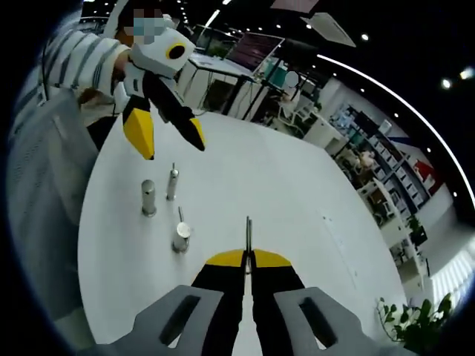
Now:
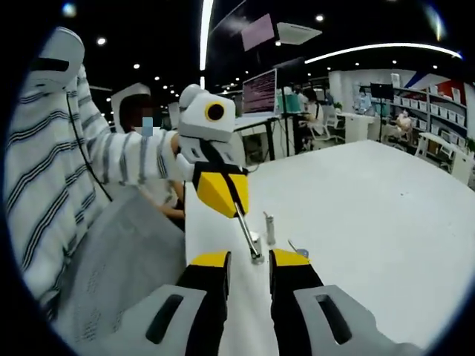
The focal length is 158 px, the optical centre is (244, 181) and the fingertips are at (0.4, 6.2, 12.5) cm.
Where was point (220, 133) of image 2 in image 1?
[169, 70]
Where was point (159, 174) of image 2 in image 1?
[90, 83]
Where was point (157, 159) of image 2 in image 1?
[96, 67]
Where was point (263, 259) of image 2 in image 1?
[154, 212]
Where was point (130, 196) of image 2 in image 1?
[62, 100]
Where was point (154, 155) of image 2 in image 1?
[95, 62]
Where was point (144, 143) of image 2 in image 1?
[92, 47]
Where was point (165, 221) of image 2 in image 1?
[85, 134]
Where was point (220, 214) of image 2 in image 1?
[137, 152]
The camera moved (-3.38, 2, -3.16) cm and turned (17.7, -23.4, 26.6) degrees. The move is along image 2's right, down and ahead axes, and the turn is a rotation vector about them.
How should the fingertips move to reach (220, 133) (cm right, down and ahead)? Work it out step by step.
Same point in image 1: (169, 70)
Lens distortion: too large to triangulate
Depth ≈ 21.1 cm
Right of the camera ≈ -3.5 cm
Down from the camera ≈ -6.8 cm
From the fingertips = (right, down, depth) - fingertips = (-3.5, -6.8, 21.1) - (0.4, 6.2, 12.5) = (-3.9, -13.0, 8.6) cm
If I closed now, would that point be between the fingertips? no
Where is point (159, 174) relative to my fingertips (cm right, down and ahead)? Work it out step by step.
Same point in image 1: (90, 83)
Lens distortion: too large to triangulate
Depth ≈ 26.7 cm
Right of the camera ≈ -16.2 cm
Down from the camera ≈ -1.4 cm
From the fingertips = (right, down, depth) - fingertips = (-16.2, -1.4, 26.7) - (0.4, 6.2, 12.5) = (-16.6, -7.6, 14.2) cm
If I closed now, would that point be between the fingertips? no
